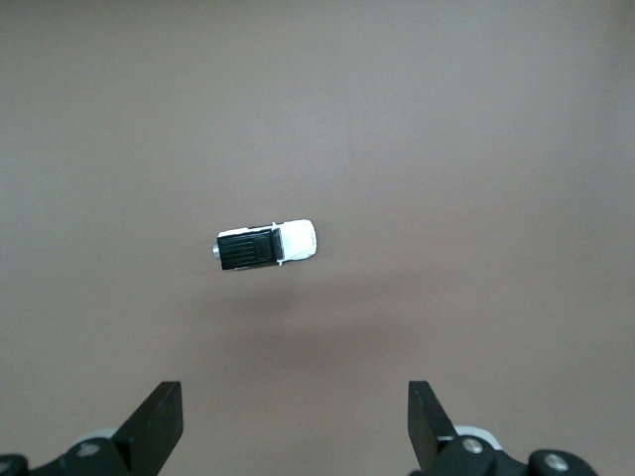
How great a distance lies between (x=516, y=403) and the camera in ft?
1.816

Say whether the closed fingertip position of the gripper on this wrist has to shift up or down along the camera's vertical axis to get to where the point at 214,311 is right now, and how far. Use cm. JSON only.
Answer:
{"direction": "down", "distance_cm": 3.6}

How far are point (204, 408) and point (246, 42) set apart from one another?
511 mm

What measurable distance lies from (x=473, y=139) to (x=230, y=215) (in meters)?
0.345

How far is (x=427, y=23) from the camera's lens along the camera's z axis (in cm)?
50.0

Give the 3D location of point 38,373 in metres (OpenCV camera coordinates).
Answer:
(-0.406, 0.188, 0.548)

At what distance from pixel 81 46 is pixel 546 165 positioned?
0.640 meters

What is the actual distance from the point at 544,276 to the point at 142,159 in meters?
0.577

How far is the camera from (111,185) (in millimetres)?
521

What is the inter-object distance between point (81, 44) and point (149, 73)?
9.5 cm

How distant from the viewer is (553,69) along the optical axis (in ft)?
1.663

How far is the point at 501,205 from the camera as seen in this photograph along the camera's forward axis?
1.722 feet

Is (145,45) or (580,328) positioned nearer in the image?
(145,45)

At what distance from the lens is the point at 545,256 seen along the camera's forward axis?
532 mm

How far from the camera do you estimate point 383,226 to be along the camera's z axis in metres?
0.528

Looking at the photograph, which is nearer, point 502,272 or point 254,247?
point 254,247

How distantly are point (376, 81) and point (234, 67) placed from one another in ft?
0.618

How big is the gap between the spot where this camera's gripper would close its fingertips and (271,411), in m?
0.435

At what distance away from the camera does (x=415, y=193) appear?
52.3 cm

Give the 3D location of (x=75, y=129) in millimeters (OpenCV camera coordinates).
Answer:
(-329, -152, 513)

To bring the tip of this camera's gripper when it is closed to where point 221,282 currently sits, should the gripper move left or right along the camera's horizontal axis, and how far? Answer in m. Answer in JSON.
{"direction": "left", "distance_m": 0.127}

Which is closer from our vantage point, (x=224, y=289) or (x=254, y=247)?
(x=254, y=247)

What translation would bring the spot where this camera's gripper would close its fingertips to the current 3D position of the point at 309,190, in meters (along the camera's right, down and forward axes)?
(-0.005, -0.132, 0.359)

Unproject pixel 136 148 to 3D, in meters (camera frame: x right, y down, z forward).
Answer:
(-0.248, -0.127, 0.516)

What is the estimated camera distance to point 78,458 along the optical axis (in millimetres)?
100
